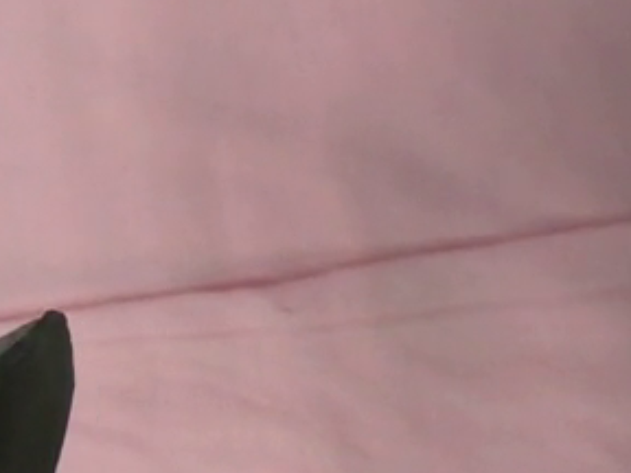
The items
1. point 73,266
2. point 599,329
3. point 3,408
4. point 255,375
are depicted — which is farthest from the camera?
point 73,266

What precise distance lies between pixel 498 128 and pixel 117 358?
12.4 centimetres

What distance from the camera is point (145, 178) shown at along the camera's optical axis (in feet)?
0.79

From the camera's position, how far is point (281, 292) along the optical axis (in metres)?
0.23

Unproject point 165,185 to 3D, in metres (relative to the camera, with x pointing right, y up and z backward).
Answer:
(-0.037, 0.013, -0.238)

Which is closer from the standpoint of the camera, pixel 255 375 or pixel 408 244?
pixel 408 244

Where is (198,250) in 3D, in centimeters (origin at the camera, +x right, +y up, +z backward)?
(-2.9, -0.3, -23.7)

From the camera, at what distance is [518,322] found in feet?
0.66

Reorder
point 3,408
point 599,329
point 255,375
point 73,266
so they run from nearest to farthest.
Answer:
point 3,408 < point 599,329 < point 255,375 < point 73,266

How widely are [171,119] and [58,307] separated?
0.224 feet

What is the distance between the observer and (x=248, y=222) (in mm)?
228

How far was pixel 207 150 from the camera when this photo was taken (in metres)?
0.23

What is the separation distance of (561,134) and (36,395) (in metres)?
0.11

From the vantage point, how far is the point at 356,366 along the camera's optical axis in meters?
0.22

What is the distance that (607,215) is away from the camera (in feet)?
0.61

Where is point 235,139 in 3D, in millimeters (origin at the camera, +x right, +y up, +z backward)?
(-18, 23, -225)

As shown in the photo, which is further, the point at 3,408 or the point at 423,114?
the point at 423,114

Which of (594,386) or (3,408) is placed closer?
(3,408)

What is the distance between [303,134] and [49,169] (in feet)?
0.26

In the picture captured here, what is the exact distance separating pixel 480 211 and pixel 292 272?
50 mm

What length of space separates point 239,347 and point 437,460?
5.6 cm

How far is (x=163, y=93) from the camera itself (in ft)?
0.76

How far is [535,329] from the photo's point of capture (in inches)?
7.84
